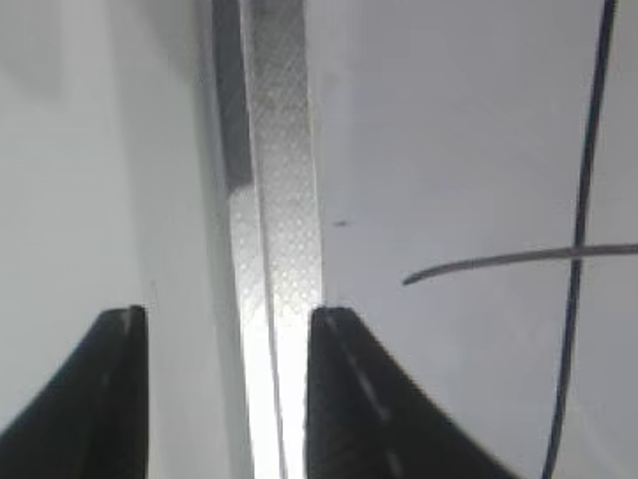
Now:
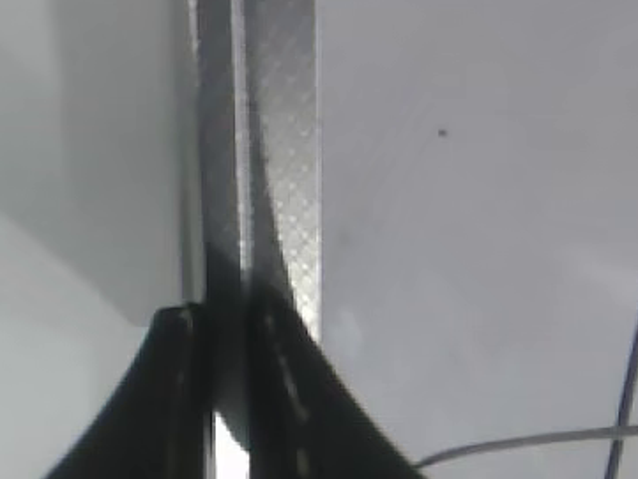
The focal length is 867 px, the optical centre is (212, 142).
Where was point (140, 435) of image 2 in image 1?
on the gripper
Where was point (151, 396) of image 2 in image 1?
on the gripper
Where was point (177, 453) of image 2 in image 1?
on the gripper
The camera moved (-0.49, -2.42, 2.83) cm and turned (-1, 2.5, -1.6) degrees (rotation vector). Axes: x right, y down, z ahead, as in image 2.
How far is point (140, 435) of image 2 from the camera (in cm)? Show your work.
In image 1: it moves with the camera, so can't triangulate
Depth ≈ 8.4 cm
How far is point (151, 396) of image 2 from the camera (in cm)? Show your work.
In image 1: it moves with the camera, so can't triangulate
Depth ≈ 9.1 cm
